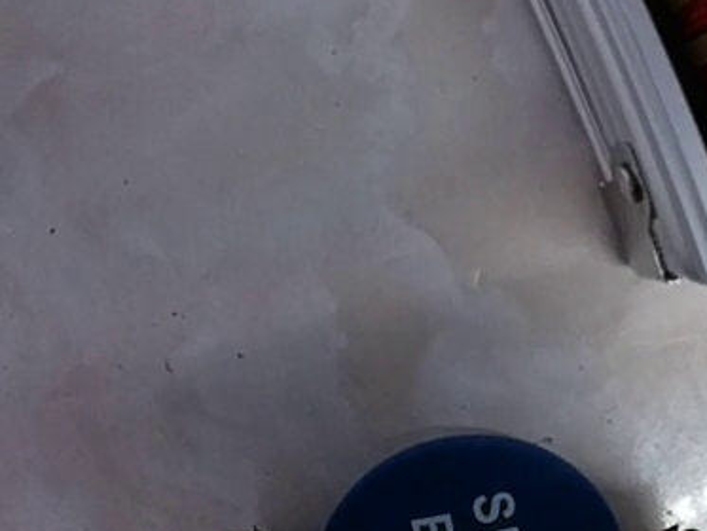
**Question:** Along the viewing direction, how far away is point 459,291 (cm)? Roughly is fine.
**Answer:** 10

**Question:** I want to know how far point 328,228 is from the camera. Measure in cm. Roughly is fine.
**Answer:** 10

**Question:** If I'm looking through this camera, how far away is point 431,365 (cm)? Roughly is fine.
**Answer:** 10

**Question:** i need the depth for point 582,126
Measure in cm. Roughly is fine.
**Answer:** 9

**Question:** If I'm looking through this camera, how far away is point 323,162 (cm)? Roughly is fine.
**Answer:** 10

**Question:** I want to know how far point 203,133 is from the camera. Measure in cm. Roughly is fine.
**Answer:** 10

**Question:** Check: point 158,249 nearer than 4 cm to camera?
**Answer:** No

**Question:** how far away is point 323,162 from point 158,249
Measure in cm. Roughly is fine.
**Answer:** 3

